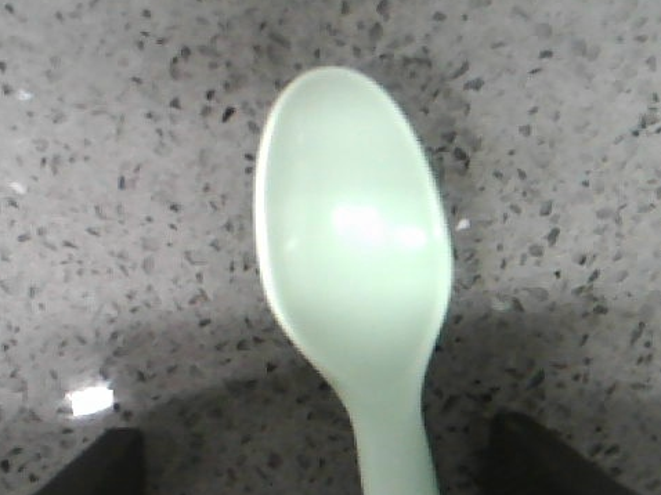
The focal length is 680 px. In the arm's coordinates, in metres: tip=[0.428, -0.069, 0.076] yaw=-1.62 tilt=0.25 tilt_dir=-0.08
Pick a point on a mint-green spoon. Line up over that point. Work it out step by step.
Mint-green spoon: pixel (353, 244)
Where the gripper would land: (312, 447)
Gap right in the image ≈ 0.006 m
Gap up in the image ≈ 0.039 m
Image right, in the arm's axes = (cos(yaw), sin(yaw)) = (cos(-1.62), sin(-1.62)) = (-0.049, -0.999)
Image up, in the arm's axes = (-sin(yaw), cos(yaw)) = (0.999, -0.049)
Move = gap right × image right + gap up × image up = 0.006 × (-0.049, -0.999) + 0.039 × (0.999, -0.049) = (0.039, -0.008) m
Goal = tip + move = (0.428, -0.069) + (0.039, -0.008) = (0.467, -0.077) m
Distance to move = √(0.039² + (-0.008)²) = 0.040 m
Already lined up (within 0.02 m)? 0.040 ≥ 0.02, so no
